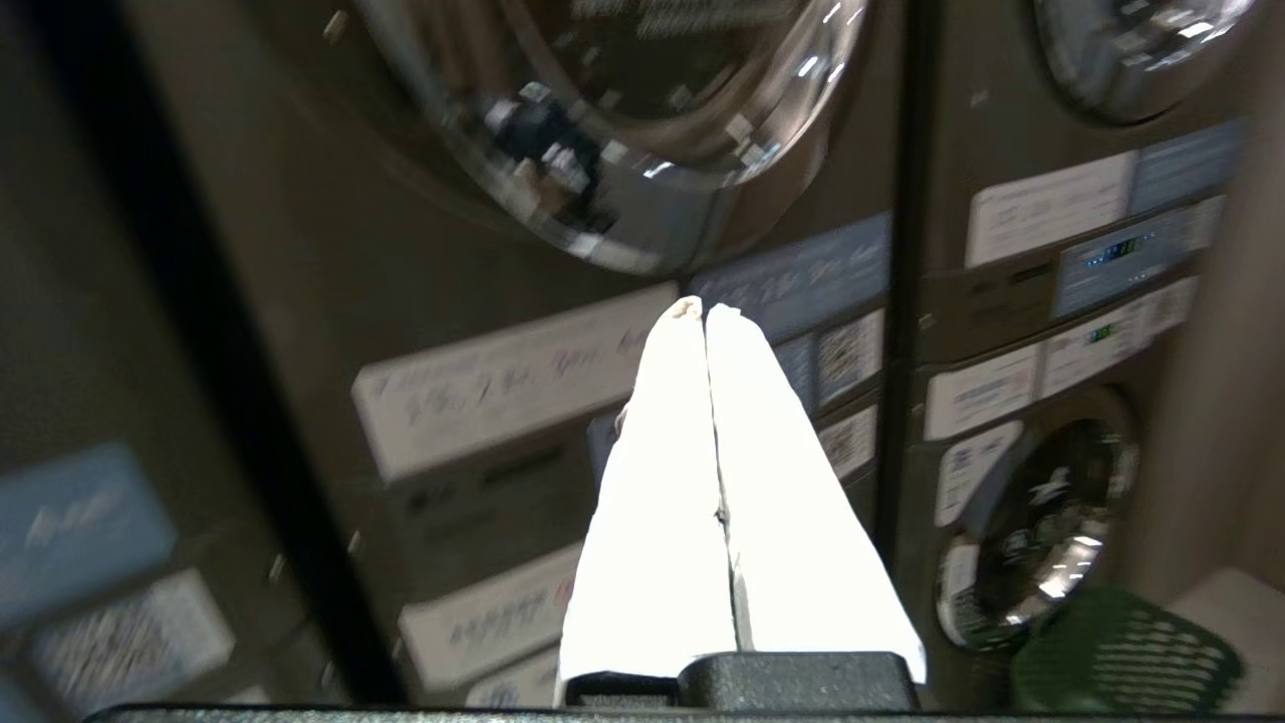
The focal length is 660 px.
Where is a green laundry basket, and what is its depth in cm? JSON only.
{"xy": [1112, 659], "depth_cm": 136.4}
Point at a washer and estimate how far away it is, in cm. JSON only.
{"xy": [488, 177], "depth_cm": 49.0}
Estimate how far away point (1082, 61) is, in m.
0.733
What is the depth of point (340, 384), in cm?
49.3
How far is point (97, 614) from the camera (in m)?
0.464
